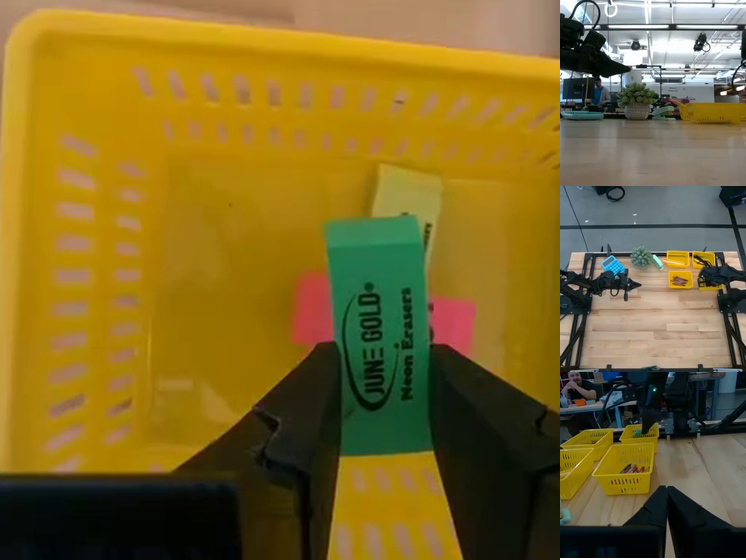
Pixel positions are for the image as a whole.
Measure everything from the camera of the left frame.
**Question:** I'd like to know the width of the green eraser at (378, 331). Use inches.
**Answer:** 0.7in, roughly.

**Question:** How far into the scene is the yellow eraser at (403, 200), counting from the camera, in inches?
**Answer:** Roughly 6.0in.

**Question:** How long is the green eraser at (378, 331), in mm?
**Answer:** close to 45mm

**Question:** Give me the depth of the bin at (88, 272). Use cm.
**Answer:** About 11.9cm from the camera.

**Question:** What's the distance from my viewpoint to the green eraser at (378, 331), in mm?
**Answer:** It's about 100mm away.

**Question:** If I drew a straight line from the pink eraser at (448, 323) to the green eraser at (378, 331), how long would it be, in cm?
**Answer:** My estimate is 5.1cm.

